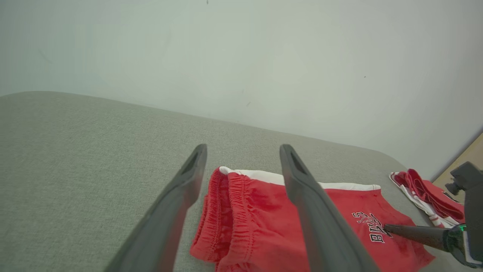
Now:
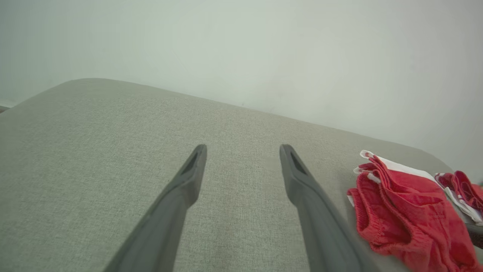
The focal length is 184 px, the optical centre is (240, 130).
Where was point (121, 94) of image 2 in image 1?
[68, 108]
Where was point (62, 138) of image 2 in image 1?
out of view
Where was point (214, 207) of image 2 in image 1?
hidden
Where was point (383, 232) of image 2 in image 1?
hidden
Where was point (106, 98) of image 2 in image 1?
[49, 113]
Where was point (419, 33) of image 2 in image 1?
[368, 45]
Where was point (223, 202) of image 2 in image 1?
hidden
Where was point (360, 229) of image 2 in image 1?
hidden
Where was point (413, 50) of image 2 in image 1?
[364, 60]
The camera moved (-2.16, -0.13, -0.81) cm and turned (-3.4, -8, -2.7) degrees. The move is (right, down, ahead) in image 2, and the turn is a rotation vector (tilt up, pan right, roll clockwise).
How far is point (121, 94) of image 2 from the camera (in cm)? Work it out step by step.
Match in image 1: (68, 108)
Lens distortion: too large to triangulate
Depth by eye ≈ 36.5 cm
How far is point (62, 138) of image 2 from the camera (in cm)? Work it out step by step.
Match in image 1: out of view, so can't triangulate
Depth by eye ≈ 24.2 cm
